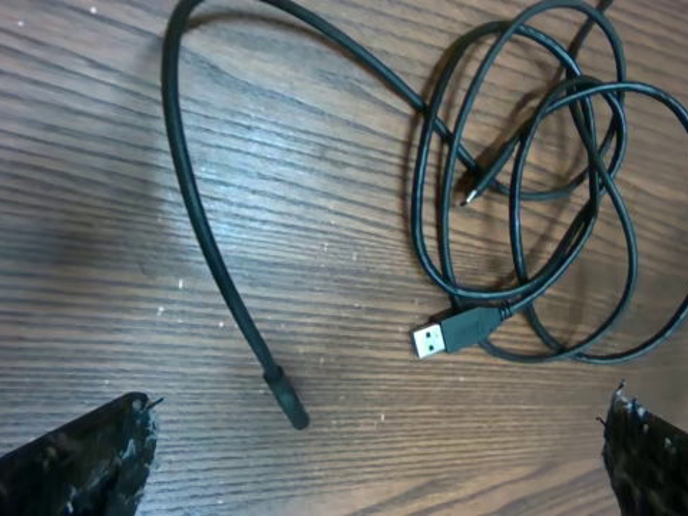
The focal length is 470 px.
[request] Estimate, in the real 3D scene, the distance from the spot at (409,128) to the spot at (682,141). In cm, please. Reply in plain English.
[reply] I get 20.0 cm.
[request] Estimate, in the real 3D scene, the distance from the spot at (569,403) to the spot at (235,247). In cm, please. Reply in plain English.
[reply] I get 19.4 cm.
[request] Estimate, in the real 3D scene, the distance from the spot at (139,450) to the spot at (235,86). In cm, please. Reply in plain English.
[reply] I get 12.1 cm.
[request] Does the gap between the lens and the spot at (682,141) exceed 49 cm? (yes/no)
[reply] no
[request] The spot at (235,247) is less than 23 cm from camera, true? (yes/no)
[reply] yes
[request] Guess how far the spot at (158,456) is from the lens. In cm, please. Reply in plain English.
[reply] That's 16.2 cm.
[request] Let me know the depth of the spot at (235,86). In cm, please. Reply in plain English.
[reply] The depth is 16.6 cm.
[request] For this photo, is the spot at (139,450) or the spot at (569,403) closer to the camera? Reply in plain English.
[reply] It's the spot at (139,450).
